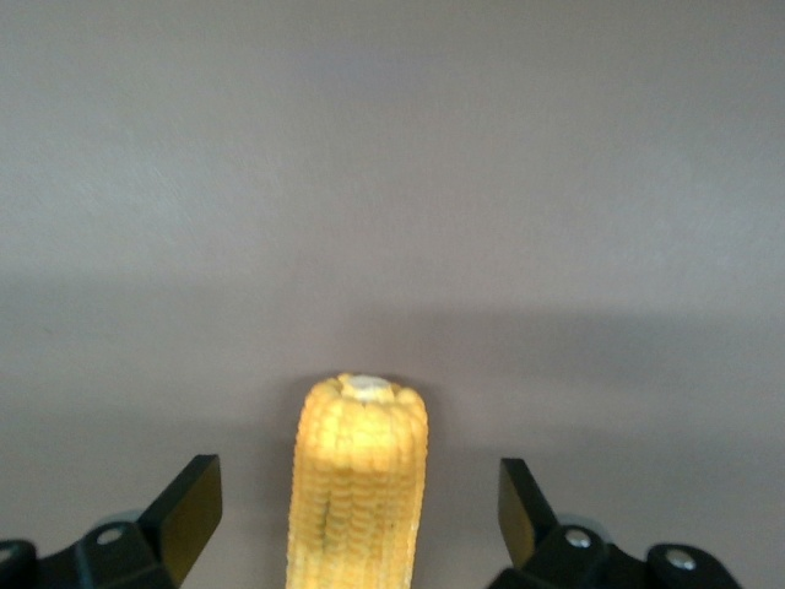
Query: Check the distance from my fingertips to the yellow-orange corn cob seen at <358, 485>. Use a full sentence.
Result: Measured at the fingertips, my distance to the yellow-orange corn cob seen at <358, 485> is 0.6cm.
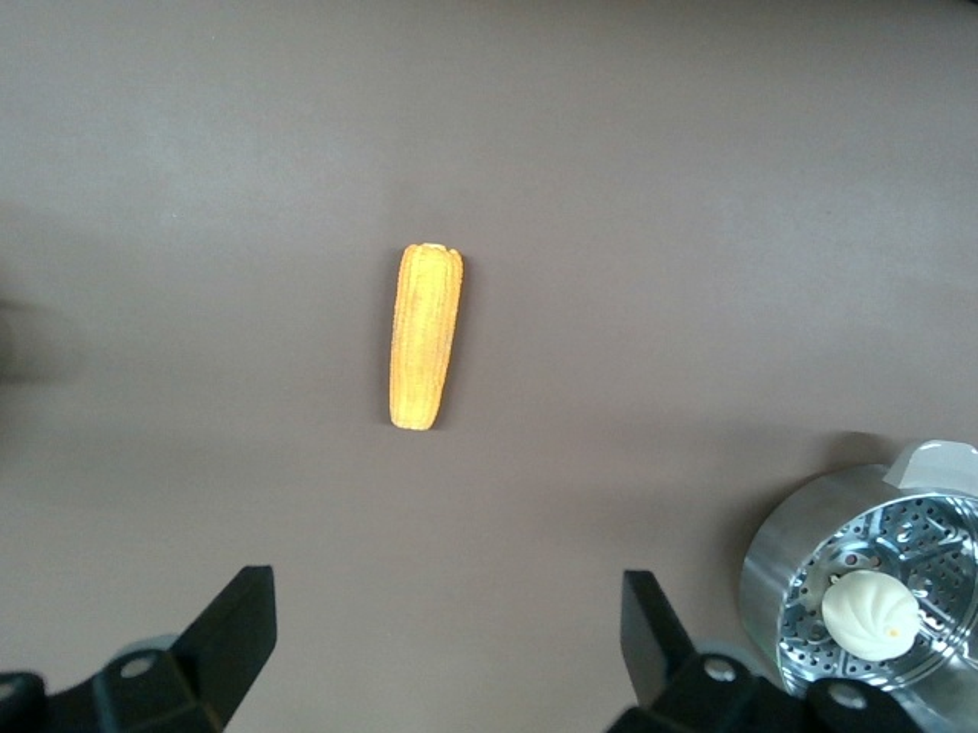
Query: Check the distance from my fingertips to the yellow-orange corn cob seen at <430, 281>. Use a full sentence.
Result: Measured at the fingertips, my distance to the yellow-orange corn cob seen at <430, 281> is 33.2cm.
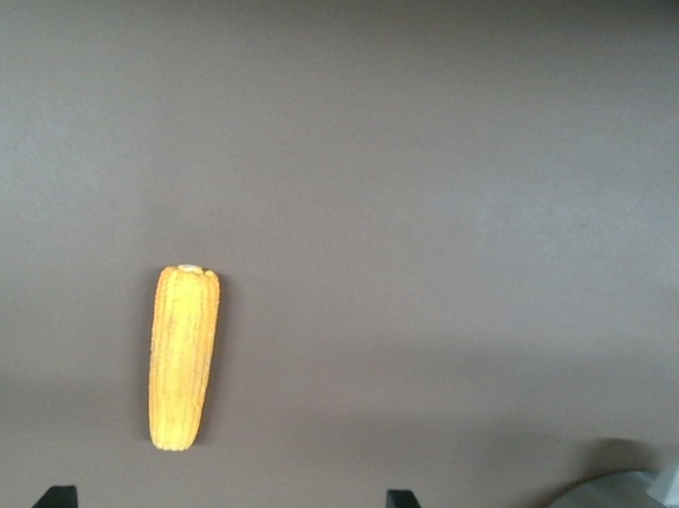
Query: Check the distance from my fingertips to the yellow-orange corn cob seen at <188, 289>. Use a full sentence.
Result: Measured at the fingertips, my distance to the yellow-orange corn cob seen at <188, 289> is 26.3cm.
